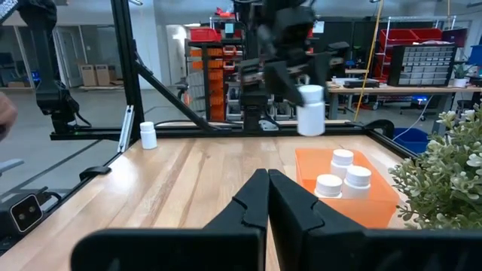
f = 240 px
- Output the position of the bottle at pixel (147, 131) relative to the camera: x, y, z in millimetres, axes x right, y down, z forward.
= -251, -11, 644
